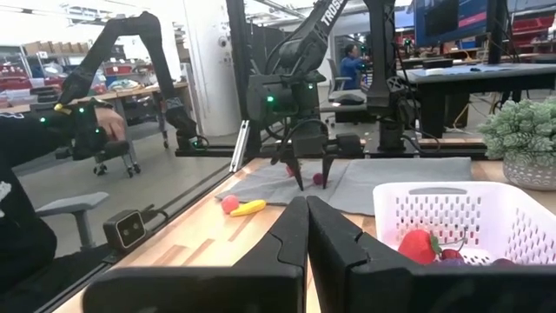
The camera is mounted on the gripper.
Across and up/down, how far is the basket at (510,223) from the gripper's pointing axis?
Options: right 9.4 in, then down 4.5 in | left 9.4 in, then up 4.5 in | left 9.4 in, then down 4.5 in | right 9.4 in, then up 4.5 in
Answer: right 9.4 in, then down 4.5 in
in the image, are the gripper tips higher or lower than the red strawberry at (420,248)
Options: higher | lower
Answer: higher
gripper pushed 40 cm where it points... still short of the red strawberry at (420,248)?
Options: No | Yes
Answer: No
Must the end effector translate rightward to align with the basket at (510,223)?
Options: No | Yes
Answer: Yes
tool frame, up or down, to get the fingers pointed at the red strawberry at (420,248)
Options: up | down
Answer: down
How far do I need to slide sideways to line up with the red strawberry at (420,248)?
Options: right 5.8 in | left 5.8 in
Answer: right 5.8 in
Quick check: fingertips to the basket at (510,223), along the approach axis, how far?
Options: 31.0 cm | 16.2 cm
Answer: 16.2 cm
